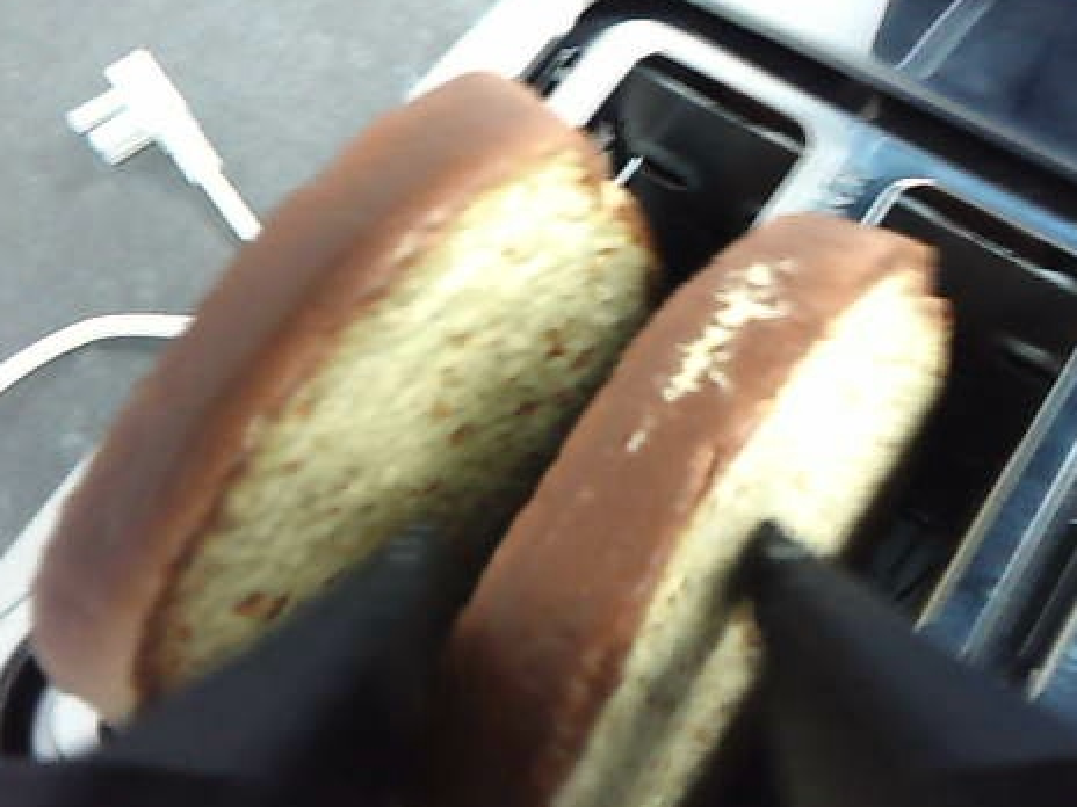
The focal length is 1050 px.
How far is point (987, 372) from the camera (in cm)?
18.5
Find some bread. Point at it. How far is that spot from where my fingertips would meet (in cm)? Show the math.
Where the fingertips would meet: pixel (592, 554), depth ≈ 13.3 cm
Bread: pixel (386, 365), depth ≈ 13.8 cm
Forward = object depth - fingertip depth = 13.8 - 13.3 = 0.5 cm
Right of the fingertips ≈ -2.7 cm
Down from the fingertips ≈ -2.4 cm
Straight-line distance = sqrt(forward^2 + right^2 + down^2) = sqrt(0.5^2 + (-2.7)^2 + (-2.4)^2) = 3.6 cm
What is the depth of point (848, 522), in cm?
15.9
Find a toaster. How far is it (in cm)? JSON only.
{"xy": [778, 40], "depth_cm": 18.9}
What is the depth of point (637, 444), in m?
0.12
